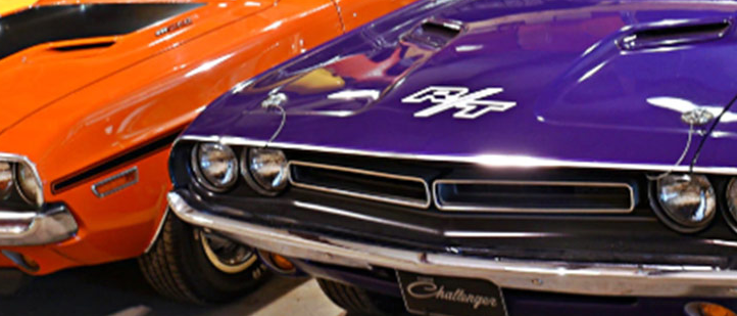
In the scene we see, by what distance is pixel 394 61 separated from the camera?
3.44 m

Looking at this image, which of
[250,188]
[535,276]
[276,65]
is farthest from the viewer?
[276,65]

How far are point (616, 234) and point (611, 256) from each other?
2.6 inches

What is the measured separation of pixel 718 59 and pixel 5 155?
1.91 metres

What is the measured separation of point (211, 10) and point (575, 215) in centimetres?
204

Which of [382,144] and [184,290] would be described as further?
[184,290]

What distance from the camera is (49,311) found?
13.9 ft

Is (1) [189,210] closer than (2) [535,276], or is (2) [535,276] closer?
(2) [535,276]

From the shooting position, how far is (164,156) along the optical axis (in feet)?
12.6

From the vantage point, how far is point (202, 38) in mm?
4224

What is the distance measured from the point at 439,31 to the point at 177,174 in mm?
866

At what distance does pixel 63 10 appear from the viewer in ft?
15.9

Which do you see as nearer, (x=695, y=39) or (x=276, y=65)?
(x=695, y=39)

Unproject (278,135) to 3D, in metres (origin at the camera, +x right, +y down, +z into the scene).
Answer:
(-0.22, -0.05, 3.11)

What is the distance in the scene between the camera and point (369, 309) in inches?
148

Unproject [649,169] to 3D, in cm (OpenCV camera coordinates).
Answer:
(56, 2, 263)

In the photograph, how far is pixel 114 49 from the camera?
416 centimetres

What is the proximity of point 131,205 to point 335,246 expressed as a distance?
0.96 metres

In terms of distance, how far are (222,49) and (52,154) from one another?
824mm

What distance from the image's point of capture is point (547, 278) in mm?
2728

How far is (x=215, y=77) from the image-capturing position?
161 inches

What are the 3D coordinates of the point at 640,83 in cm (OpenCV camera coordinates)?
(61, -17, 296)

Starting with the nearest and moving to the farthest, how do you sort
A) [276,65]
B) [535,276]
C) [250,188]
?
[535,276] → [250,188] → [276,65]
